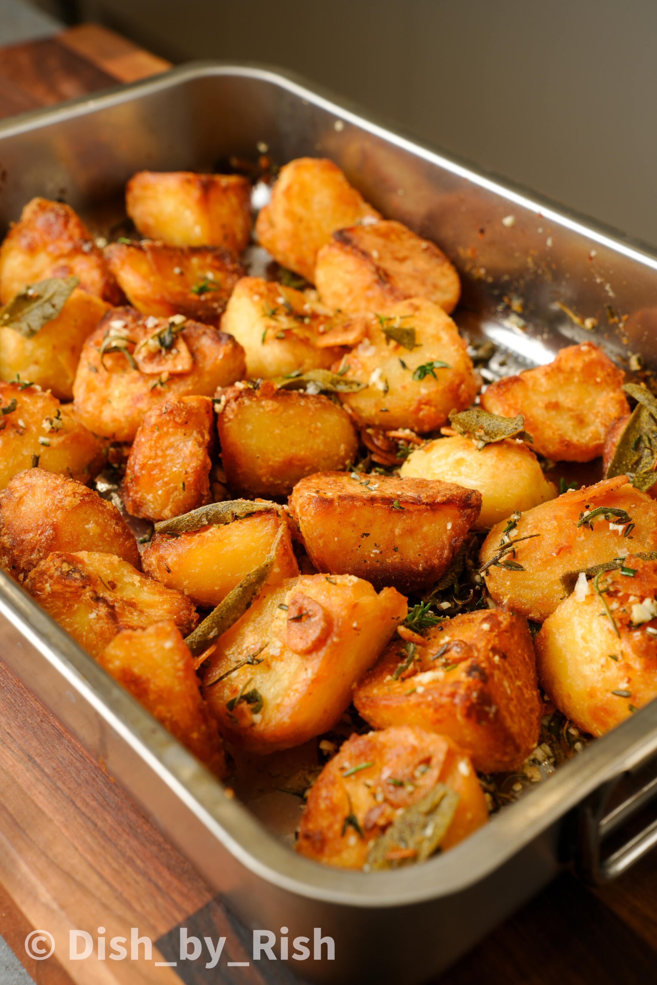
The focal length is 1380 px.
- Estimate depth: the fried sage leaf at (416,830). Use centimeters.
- approx. 36.3 centimeters
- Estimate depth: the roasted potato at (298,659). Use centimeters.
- approx. 41.6 centimeters
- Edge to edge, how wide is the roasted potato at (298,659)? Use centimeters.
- approx. 4.2 centimeters
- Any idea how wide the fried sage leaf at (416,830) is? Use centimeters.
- approx. 1.3 centimeters
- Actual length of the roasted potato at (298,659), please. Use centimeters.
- approx. 6.7 centimeters
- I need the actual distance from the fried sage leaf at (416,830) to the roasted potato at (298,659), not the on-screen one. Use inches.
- approx. 2.9 inches
